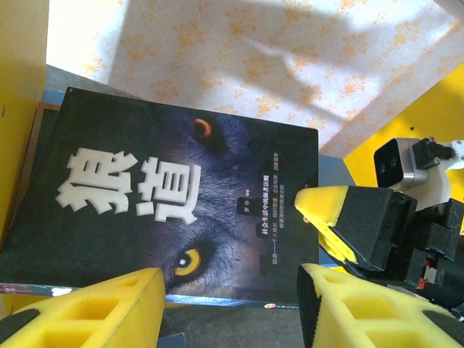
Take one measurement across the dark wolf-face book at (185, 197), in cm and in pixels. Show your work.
Real span: about 19.2 cm
Opposite edges: (27, 189), (293, 204)
Span in pixels = sqrt((293 - 27)^2 + (204 - 189)^2) = 266 px
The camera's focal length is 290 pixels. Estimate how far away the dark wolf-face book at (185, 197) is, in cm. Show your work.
Depth = focal length * real span / span in pixels = 290 * 19.2 / 266 = 20.9 cm
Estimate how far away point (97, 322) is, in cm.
6.1
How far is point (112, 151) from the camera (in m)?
0.213
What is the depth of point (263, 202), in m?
0.224
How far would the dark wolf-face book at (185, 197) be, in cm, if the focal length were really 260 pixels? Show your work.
Depth = focal length * real span / span in pixels = 260 * 19.2 / 266 = 18.8 cm
